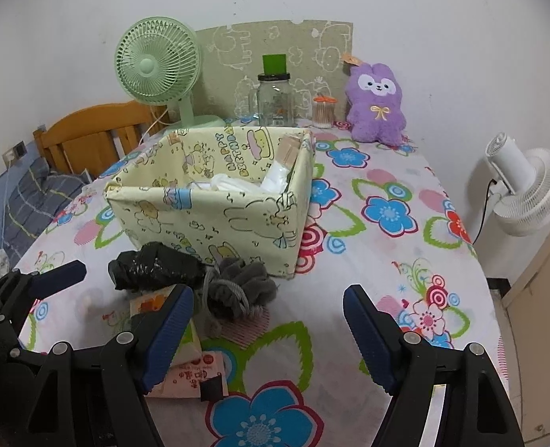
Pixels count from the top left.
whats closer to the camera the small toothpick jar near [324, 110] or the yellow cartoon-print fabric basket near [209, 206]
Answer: the yellow cartoon-print fabric basket
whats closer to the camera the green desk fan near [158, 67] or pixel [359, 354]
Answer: pixel [359, 354]
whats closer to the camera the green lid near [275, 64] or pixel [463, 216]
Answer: the green lid near [275, 64]
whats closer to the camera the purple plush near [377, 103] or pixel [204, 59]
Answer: the purple plush near [377, 103]
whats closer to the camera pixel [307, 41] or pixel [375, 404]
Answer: pixel [375, 404]
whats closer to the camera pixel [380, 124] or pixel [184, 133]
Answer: pixel [184, 133]
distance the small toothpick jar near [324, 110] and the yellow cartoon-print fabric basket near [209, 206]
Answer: about 45.8 cm
